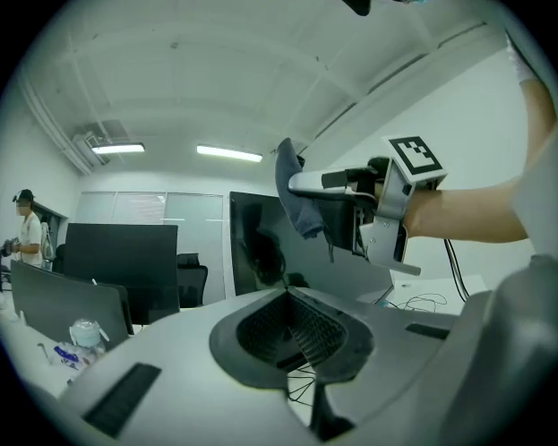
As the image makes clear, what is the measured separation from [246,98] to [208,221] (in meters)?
2.41

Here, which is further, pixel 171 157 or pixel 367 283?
pixel 171 157

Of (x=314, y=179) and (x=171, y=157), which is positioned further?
(x=171, y=157)

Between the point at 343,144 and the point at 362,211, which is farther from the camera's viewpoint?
the point at 343,144

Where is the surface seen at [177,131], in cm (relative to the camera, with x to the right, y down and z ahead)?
(-219.0, -195.8, 219.4)

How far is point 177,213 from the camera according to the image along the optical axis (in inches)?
90.83

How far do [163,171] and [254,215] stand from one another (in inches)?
131.16

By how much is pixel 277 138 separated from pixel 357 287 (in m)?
3.37

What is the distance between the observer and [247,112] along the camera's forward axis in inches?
84.88

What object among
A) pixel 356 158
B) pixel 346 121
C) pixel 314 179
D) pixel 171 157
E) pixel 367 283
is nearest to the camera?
pixel 314 179

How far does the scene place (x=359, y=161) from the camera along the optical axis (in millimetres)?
1734

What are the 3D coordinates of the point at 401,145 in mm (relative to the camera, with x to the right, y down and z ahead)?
(140, -89, 108)

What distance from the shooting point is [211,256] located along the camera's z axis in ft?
7.89

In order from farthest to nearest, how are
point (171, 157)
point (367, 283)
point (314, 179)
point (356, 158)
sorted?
point (171, 157) → point (356, 158) → point (367, 283) → point (314, 179)

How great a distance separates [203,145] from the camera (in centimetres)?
193.6

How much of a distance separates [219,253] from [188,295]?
127.6cm

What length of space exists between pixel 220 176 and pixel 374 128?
311.6 cm

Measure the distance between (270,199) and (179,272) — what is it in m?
1.68

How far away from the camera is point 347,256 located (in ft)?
1.18

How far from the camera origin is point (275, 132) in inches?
99.28

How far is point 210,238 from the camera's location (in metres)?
2.47

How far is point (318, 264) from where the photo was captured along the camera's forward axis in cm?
29.8

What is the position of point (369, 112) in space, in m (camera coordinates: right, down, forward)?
(1.518, -1.889, 1.629)
